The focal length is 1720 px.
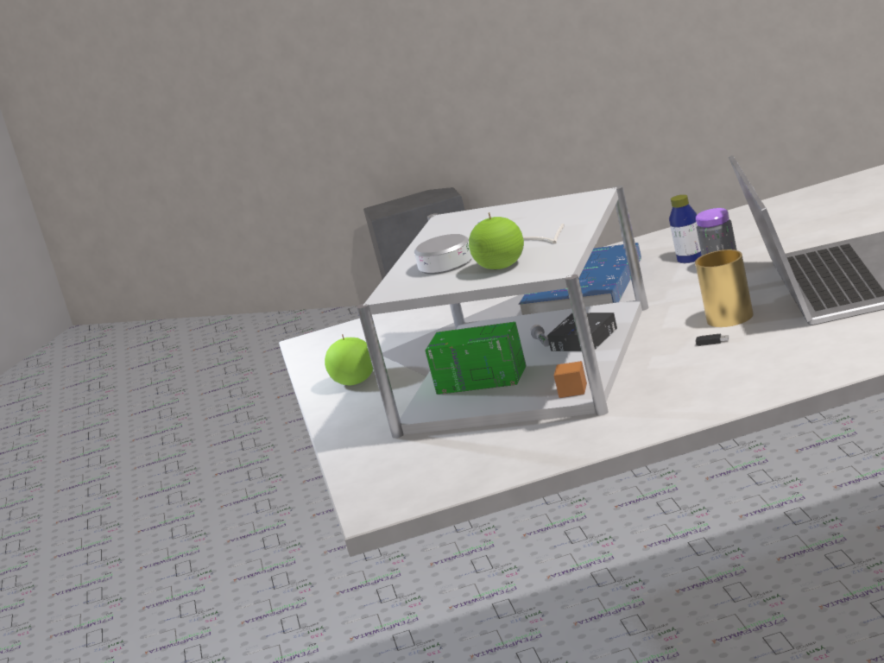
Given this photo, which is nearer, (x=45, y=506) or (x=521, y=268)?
(x=521, y=268)

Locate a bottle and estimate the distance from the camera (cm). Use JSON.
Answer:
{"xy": [684, 230], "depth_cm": 299.2}

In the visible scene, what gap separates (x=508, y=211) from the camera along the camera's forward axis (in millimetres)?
2804

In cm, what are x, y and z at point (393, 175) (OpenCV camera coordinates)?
(-16.7, -53.3, 590.1)

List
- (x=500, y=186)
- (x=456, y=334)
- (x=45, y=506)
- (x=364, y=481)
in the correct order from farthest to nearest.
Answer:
(x=500, y=186) > (x=45, y=506) > (x=456, y=334) > (x=364, y=481)

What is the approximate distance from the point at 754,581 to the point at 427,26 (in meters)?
2.511

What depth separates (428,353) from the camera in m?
2.652

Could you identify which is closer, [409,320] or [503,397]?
[503,397]

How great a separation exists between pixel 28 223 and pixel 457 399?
14.152 feet

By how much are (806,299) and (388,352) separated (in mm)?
715

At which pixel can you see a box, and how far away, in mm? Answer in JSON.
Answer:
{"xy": [568, 333], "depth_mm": 2706}

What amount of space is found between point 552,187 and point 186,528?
68.38 inches

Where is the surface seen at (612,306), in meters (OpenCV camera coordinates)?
(0.283, -0.042, 2.858)

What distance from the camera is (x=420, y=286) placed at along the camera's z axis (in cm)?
255.5

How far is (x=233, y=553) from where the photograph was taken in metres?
4.523

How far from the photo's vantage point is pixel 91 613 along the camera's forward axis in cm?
439.7

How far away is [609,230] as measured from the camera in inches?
222.04

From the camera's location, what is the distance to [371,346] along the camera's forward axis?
254.8 centimetres

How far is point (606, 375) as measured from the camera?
2586mm
